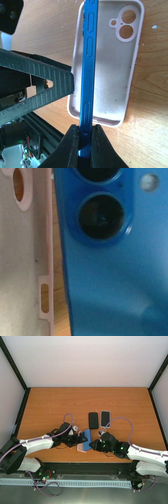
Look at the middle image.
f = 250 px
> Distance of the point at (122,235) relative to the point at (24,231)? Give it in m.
They're about 0.062 m apart.
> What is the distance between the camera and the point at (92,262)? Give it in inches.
3.5 in or so.
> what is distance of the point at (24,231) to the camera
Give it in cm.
12.9 cm or so.
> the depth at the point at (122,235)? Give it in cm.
Depth: 8.5 cm.
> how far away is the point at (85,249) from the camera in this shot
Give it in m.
About 0.086 m.
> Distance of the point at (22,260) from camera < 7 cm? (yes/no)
No
